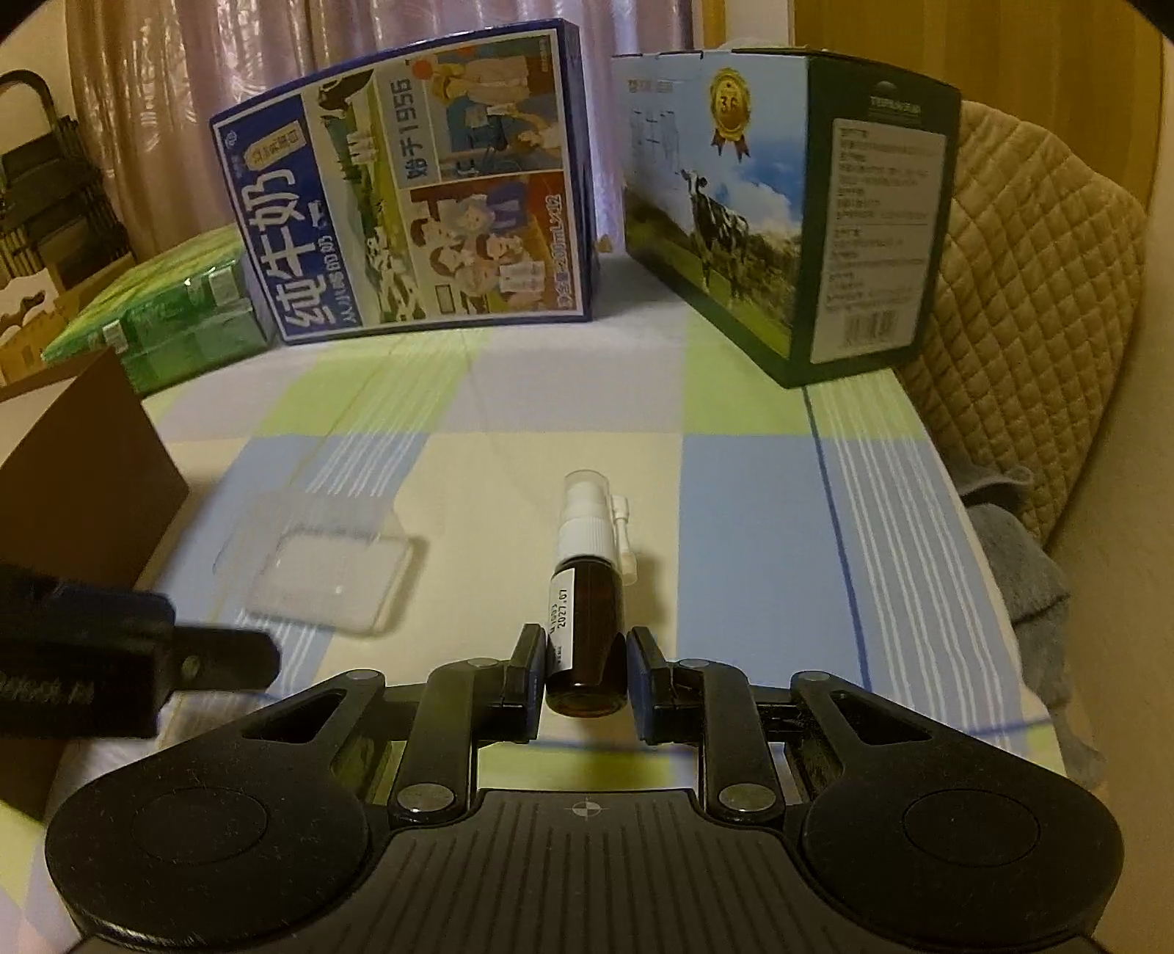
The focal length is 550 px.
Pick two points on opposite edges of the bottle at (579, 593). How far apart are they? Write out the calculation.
True size: about 1.9 cm
Edge pixels: (549, 591), (621, 596)
Apparent size = sqrt((621 - 549)^2 + (596 - 591)^2) = 72 px
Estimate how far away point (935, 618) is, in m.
0.20
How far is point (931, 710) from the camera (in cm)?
17.2
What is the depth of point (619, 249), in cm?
51.4
